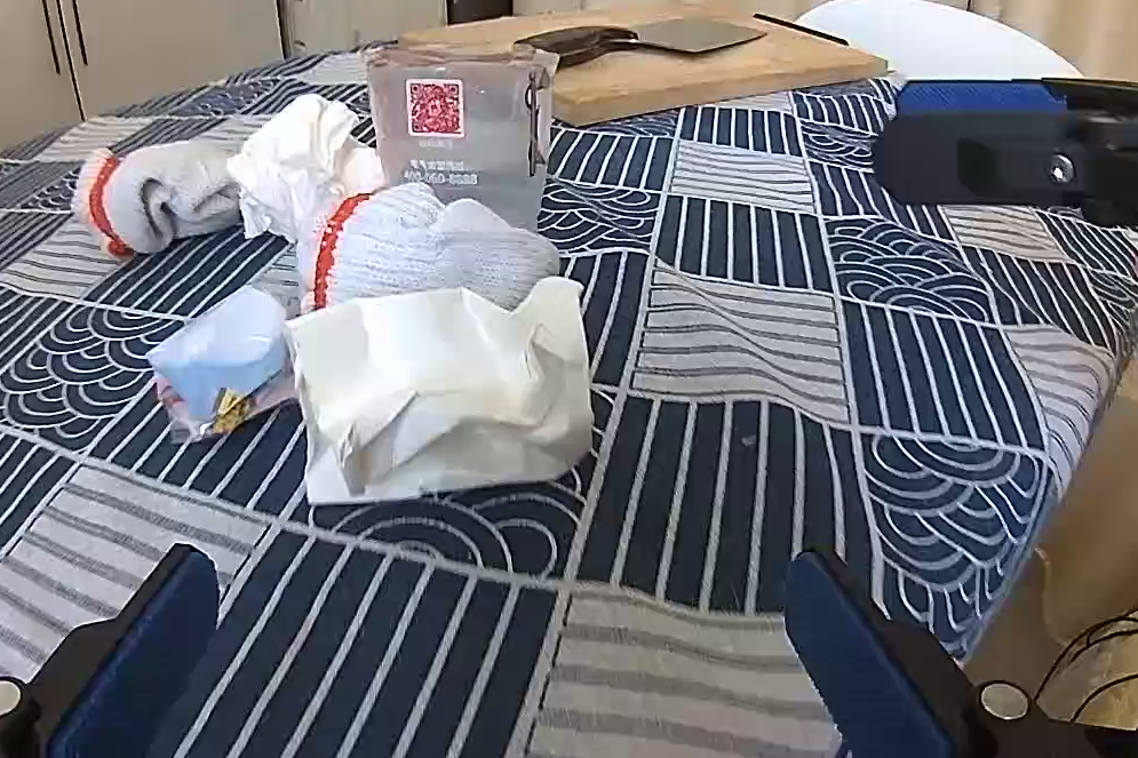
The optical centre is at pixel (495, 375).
The camera defines the axes x right, y down, z forward. What's the position of the white tissue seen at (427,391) relative to it in centimetres?
Answer: -1.5, 0.8, 15.2
